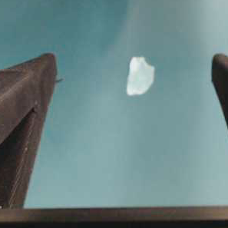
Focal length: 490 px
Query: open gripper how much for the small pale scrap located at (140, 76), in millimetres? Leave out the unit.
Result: 13
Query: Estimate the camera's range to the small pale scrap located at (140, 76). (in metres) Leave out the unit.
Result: 0.229
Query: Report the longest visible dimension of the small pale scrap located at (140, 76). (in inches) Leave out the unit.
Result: 0.7
